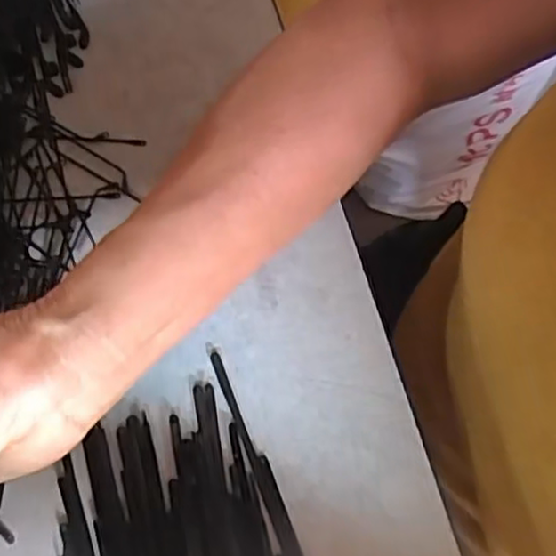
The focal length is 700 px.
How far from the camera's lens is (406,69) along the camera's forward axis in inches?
11.27

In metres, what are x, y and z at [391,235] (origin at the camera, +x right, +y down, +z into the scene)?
(0.082, -0.035, 0.543)

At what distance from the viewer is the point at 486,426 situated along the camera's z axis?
317mm

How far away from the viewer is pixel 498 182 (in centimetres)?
26.5

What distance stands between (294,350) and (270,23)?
0.560 feet

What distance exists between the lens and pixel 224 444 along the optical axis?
30.6 centimetres

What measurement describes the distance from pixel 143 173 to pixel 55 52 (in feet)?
0.303

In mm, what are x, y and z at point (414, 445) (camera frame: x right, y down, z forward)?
(53, 67, 309)

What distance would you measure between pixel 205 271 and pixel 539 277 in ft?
0.374

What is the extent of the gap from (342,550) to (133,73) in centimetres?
24.7

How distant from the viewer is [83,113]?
0.350 metres

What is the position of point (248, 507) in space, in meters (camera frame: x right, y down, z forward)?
(-0.014, 0.092, 0.299)

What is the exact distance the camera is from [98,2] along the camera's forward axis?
37.2cm

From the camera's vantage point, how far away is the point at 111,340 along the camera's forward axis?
0.235m

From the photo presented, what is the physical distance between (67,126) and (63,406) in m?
0.173

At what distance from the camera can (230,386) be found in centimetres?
31.5

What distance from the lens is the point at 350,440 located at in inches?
12.16

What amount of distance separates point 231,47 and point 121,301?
0.588ft
